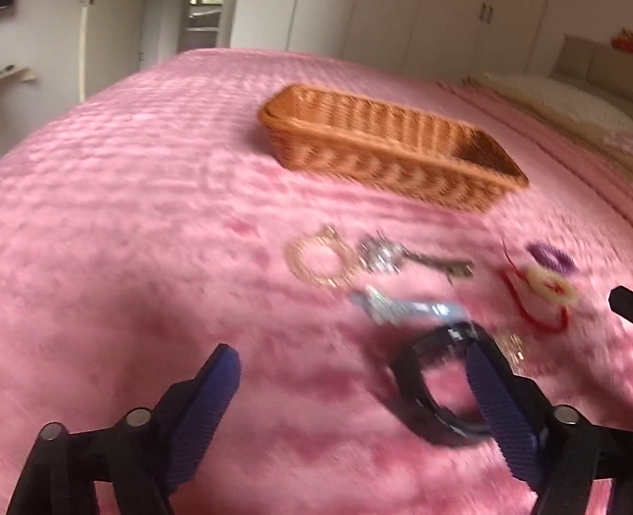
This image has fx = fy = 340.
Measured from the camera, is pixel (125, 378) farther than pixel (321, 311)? No
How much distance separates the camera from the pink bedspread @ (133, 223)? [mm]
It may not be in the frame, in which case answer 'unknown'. About 235 mm
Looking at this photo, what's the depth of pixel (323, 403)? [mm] About 152 mm
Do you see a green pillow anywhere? No
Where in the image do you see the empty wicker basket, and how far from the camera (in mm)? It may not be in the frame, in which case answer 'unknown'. (388, 149), 289 mm
